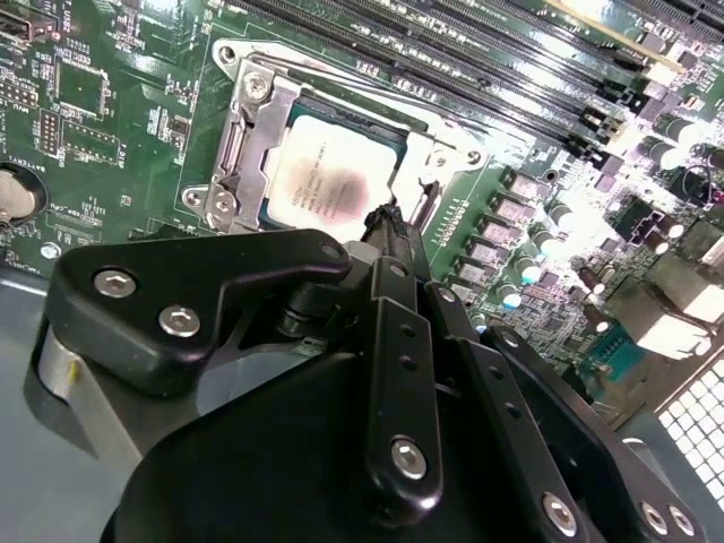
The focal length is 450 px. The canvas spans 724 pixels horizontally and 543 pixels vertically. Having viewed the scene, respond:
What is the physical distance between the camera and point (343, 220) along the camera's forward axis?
175mm

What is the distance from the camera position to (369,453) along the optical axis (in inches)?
2.49

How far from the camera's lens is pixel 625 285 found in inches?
7.85

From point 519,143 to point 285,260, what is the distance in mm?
110

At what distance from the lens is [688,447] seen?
17.6 centimetres

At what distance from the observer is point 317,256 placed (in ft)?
0.361

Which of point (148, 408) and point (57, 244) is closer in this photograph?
point (148, 408)

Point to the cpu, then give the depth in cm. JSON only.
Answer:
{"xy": [324, 187], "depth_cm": 16.8}

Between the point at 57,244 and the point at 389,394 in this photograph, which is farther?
the point at 57,244

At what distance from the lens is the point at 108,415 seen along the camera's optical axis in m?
0.068

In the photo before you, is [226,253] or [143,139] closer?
[226,253]

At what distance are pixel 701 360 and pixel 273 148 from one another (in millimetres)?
189

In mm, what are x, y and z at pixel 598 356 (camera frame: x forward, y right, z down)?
(220, 118, 44)

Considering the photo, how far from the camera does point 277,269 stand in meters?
0.099

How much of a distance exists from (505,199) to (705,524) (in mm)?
138

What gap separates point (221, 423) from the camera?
6.5cm

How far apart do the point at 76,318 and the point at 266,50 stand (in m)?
0.114

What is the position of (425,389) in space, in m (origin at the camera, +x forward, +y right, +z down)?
(0.080, 0.012, 0.022)
